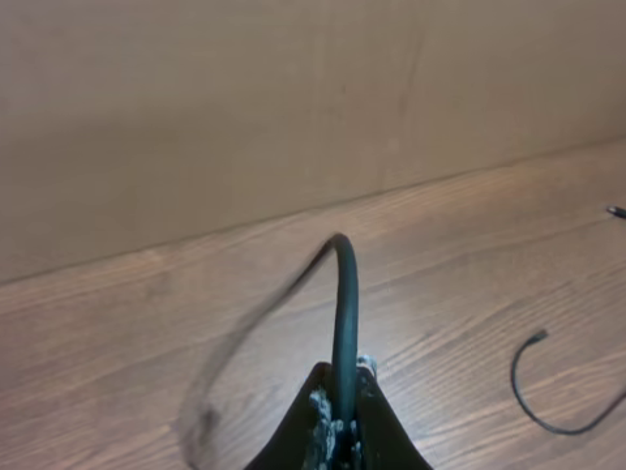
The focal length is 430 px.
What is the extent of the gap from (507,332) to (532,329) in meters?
0.04

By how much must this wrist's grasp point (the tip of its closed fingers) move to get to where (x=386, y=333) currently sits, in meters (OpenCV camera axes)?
(0.100, 0.108, 0.510)

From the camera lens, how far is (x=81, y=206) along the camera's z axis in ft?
1.81

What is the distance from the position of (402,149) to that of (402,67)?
6.33 inches

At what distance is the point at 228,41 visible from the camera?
43.6 centimetres

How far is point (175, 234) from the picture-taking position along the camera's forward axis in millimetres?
659

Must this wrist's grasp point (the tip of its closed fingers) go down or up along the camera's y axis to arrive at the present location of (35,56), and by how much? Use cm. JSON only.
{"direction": "up", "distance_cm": 19.2}

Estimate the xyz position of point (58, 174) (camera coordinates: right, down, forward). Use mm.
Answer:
(-289, -69, 504)

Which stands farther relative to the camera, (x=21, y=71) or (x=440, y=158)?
(x=440, y=158)

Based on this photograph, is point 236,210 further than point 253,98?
Yes

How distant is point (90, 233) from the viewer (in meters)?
0.60

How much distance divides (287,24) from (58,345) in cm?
49.1

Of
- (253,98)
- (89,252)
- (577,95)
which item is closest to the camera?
(253,98)

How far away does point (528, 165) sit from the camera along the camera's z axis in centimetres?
81.3

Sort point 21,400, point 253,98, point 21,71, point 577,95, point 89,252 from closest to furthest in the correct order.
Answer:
point 21,71 < point 253,98 < point 21,400 < point 89,252 < point 577,95

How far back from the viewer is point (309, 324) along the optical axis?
608 millimetres

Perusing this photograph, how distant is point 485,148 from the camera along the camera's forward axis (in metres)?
0.75

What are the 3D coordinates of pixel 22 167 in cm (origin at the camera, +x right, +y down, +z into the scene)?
(-31.3, -7.3, 48.2)

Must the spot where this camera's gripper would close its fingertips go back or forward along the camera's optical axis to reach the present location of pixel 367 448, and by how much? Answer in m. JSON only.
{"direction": "back", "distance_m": 0.036}

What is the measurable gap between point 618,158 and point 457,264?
19.42 inches

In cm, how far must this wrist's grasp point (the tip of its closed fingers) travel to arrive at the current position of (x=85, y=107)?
45.5

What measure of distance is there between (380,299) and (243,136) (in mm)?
305

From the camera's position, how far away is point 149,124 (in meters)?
0.49

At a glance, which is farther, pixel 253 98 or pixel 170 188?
pixel 170 188

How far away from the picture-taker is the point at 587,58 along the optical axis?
0.63 m

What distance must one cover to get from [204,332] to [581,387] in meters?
0.54

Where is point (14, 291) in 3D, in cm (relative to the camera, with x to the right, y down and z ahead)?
(-40.8, 7.8, 61.2)
